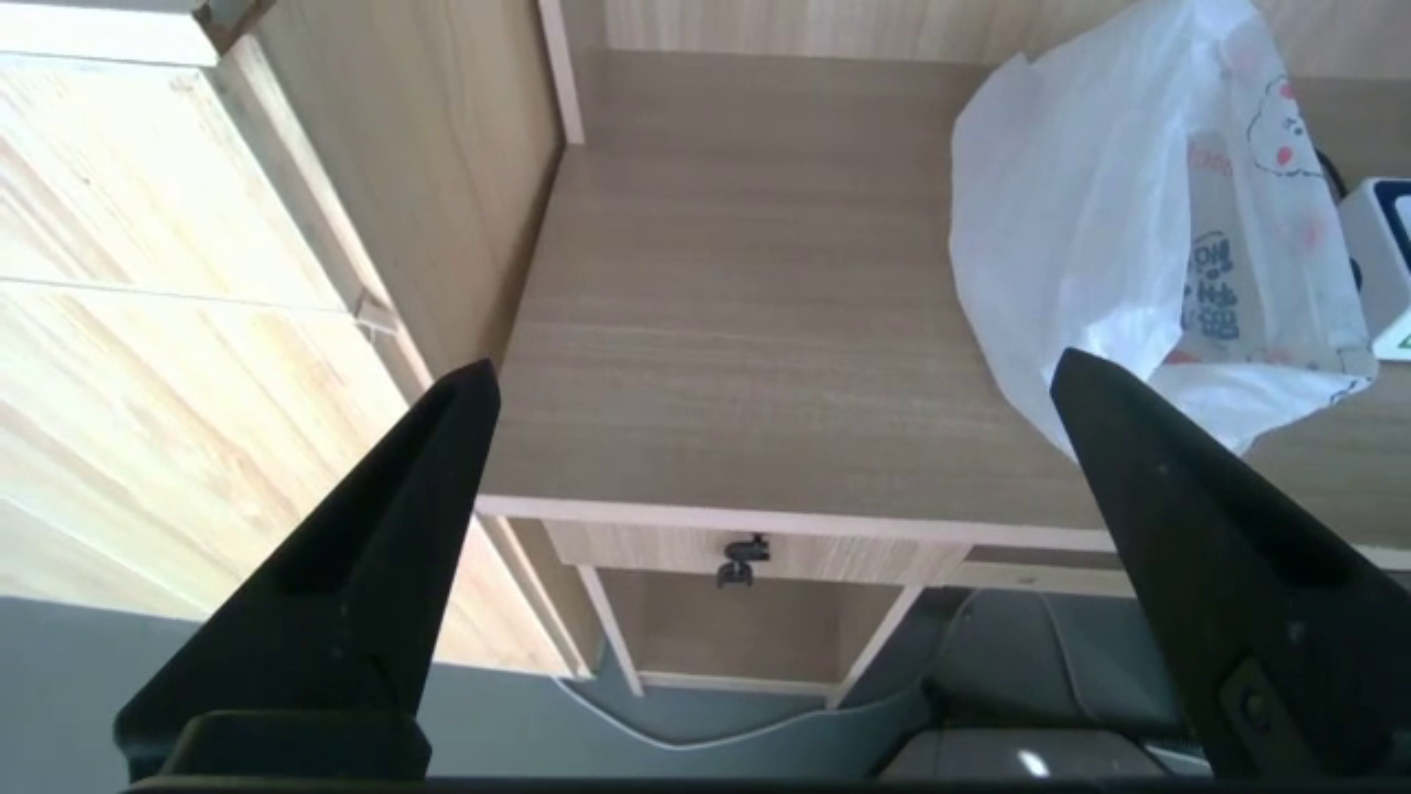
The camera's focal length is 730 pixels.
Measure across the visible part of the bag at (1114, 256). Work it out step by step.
True span ≈ 24.1 cm
Edges: (967, 314), (1323, 176)
Apparent span = √((1323 − 967)² + (314 − 176)²) = 382 px
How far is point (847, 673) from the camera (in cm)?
87.8
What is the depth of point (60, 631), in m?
1.174
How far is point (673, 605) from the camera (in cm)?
101.0
